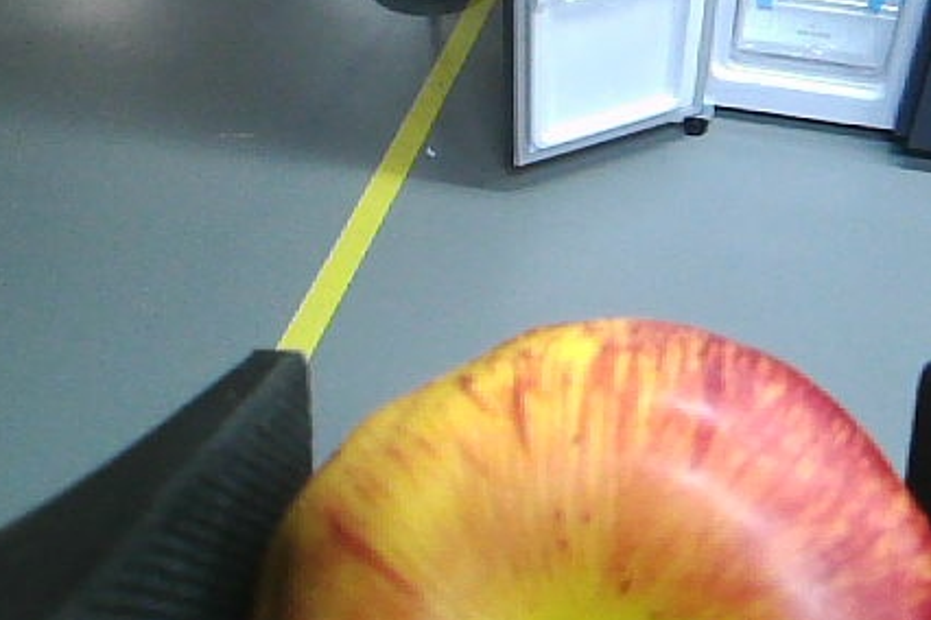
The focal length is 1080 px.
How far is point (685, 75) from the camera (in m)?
1.922
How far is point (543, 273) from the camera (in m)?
1.726
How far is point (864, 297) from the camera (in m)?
1.721
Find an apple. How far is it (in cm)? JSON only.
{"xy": [617, 520], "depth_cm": 9.1}
